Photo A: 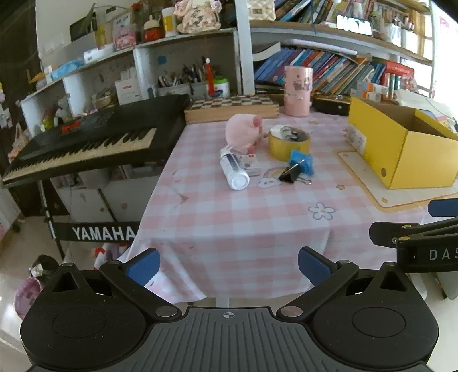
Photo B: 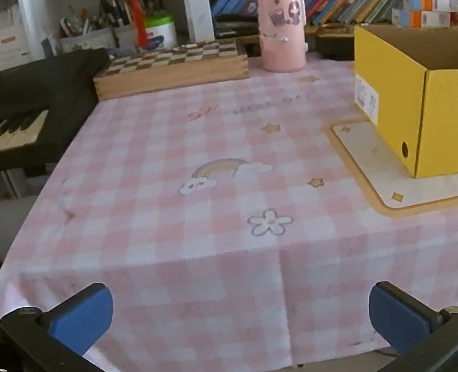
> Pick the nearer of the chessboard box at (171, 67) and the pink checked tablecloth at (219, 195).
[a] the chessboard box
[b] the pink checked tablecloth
b
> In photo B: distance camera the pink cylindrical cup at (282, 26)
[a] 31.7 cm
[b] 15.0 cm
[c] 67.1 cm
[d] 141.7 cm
c
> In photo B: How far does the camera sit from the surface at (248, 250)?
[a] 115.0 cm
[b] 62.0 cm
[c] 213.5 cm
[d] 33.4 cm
d
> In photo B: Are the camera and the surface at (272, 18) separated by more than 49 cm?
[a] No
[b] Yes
b
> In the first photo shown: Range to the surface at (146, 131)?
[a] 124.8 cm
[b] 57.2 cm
b
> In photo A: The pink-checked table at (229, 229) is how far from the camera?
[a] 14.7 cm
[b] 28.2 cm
b
